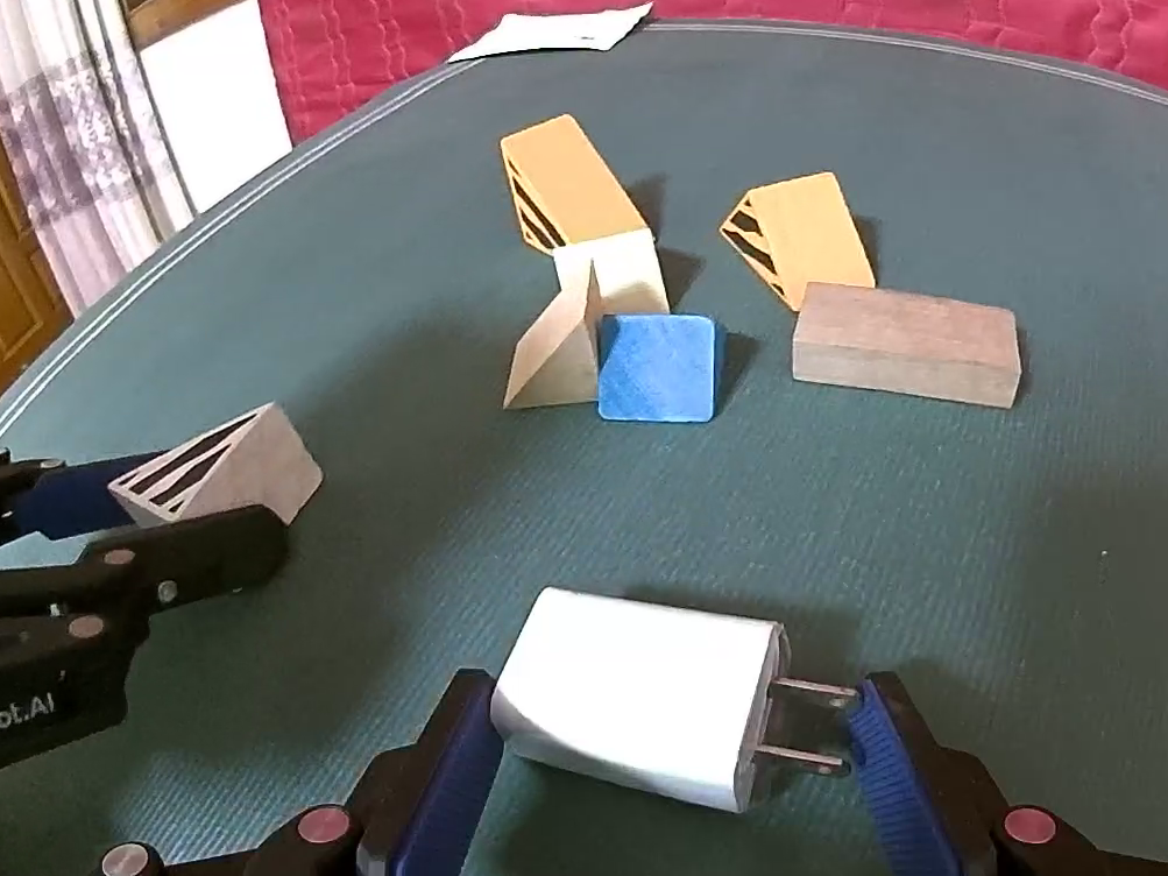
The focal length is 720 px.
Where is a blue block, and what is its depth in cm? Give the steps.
Position in the image: (660, 366)
Endpoints: (600, 368), (720, 368)
Span in pixels = 720 - 600 = 120 px
Physical span ~ 3.1 cm
Distance from the camera = focal length * physical span / span in pixels = 720 * 3.1 / 120 = 18.6 cm
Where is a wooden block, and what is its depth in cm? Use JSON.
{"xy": [875, 339], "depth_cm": 17.5}
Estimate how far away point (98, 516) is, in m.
0.151
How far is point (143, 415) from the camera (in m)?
0.218
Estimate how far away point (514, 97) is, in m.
0.388
